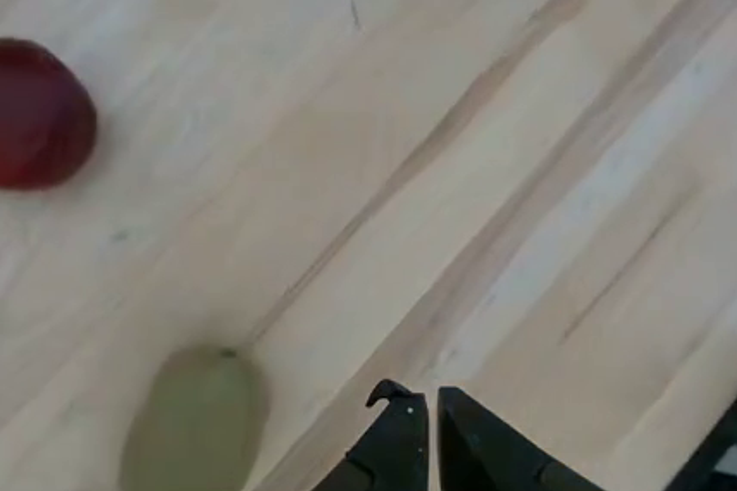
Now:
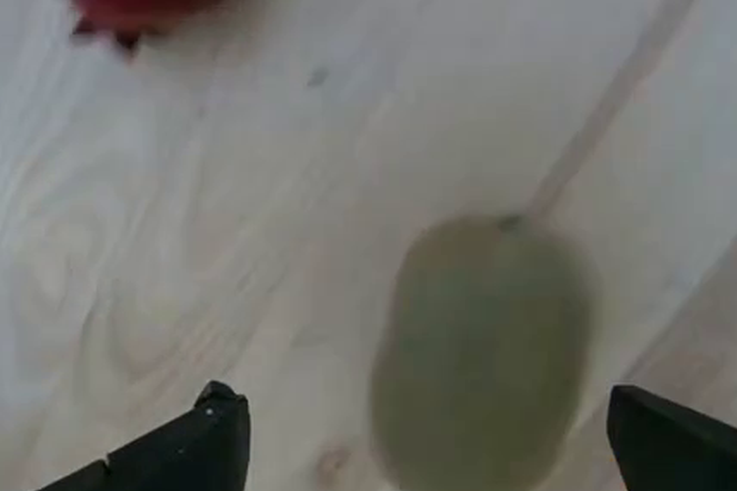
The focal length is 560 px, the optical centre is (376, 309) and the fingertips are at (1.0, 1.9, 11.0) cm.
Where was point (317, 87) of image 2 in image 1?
[118, 242]
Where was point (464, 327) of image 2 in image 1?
[189, 416]
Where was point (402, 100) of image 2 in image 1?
[172, 265]
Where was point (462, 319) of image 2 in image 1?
[189, 410]
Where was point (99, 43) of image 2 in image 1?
out of view
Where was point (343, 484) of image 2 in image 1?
out of view
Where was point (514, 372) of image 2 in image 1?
[215, 448]
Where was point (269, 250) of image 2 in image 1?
[54, 345]
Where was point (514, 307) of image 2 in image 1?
[222, 406]
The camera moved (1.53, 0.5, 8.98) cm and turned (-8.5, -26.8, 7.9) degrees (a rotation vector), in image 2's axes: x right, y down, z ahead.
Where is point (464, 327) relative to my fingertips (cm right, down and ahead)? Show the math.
Same point in image 1: (189, 416)
Lens distortion: small
Corrected for the turn = (189, 416) rotated by (8.5, 26.8, -7.9) degrees = (468, 334)
Parallax in y = 334 − 327 = 7 px, too small to triangulate
Depth ≈ 14.9 cm
Right of the camera = (x − centre x) × depth / focal length = (464 − 376) × 14.9 / 560 = 2.3 cm
Down from the camera = (y − centre y) × depth / focal length = (327 − 309) × 14.9 / 560 = 0.5 cm
From the fingertips = (right, down, depth) − fingertips = (2.3, 0.5, 14.9) − (1.0, 1.9, 11.0) = (1.3, -1.4, 3.9) cm
Between the fingers? no
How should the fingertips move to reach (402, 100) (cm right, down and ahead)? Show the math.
Same point in image 1: (172, 265)
Lens distortion: small
Corrected for the turn = (172, 265) rotated by (8.5, 26.8, -7.9) degrees = (431, 193)
Parallax in y = 193 − 100 = 93 px
Pixels from centre = 193 − 309 = -116 px
Depth = (focal length × move down − pixels from centre × move ahead) / parallax = (560 × 0.5 − (-116) × 8.98) / 93 = (280 − (-1041.68)) / 93 = 1321.68 / 93 = 14.2 cm
Right of the camera = (x − centre x) × depth / focal length = (402 − 376) × 14.2 / 560 = 0.7 cm
Down from the camera = (y − centre y) × depth / focal length = (100 − 309) × 14.2 / 560 = -5.3 cm
From the fingertips = (right, down, depth) − fingertips = (0.7, -5.3, 14.2) − (1.0, 1.9, 11.0) = (-0.3, -7.2, 3.2) cm
Between the fingers? no
